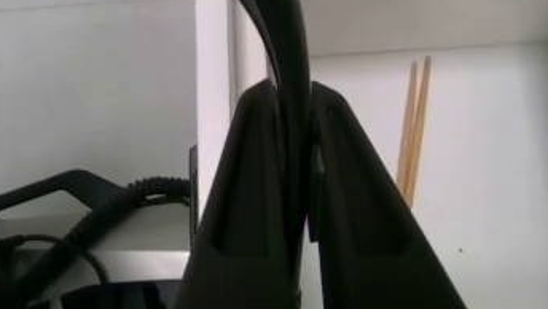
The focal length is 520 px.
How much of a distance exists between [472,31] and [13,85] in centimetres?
76.3

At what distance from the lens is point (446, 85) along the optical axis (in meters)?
0.428

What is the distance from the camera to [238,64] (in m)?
0.274

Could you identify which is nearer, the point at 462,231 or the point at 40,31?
the point at 462,231

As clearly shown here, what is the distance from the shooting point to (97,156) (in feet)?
2.707

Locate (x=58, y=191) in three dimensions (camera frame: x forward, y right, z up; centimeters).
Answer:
(61.8, -26.1, -4.5)

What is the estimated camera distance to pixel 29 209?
0.610 meters

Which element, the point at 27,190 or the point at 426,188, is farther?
the point at 27,190

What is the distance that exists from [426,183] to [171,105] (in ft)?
1.696

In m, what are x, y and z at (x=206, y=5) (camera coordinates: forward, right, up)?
(0.269, -0.036, 0.079)

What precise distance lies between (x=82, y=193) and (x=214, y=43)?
38.3 cm

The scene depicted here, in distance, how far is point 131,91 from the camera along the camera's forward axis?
2.769ft

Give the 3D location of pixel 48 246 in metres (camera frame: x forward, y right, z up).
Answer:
(0.545, -0.238, -0.096)

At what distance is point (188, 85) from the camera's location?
0.847m

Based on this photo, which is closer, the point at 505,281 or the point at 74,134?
the point at 505,281

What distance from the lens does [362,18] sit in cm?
37.2

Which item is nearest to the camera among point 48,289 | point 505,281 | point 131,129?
point 505,281

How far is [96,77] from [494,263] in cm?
68.4

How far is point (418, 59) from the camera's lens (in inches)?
16.99

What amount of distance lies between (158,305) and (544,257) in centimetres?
37.8

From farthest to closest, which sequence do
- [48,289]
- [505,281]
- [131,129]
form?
1. [131,129]
2. [48,289]
3. [505,281]

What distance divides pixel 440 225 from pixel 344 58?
0.154 meters

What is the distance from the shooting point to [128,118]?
2.738 ft
